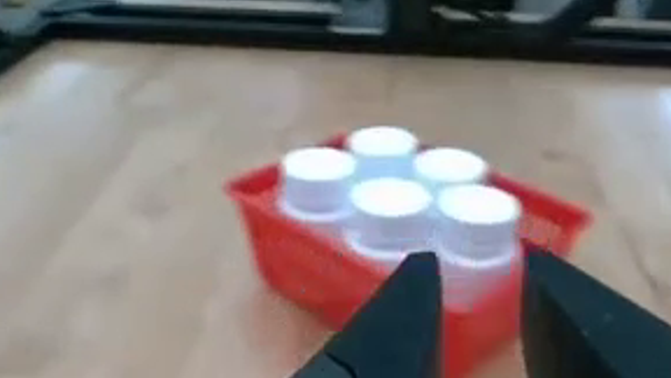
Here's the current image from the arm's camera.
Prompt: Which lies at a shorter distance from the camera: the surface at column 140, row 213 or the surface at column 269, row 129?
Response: The surface at column 140, row 213

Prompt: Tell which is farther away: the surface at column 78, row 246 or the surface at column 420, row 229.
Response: The surface at column 78, row 246

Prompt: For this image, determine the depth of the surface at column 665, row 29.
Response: 762 millimetres

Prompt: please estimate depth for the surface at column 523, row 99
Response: 638 millimetres

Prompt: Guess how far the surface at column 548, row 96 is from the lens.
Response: 644 millimetres

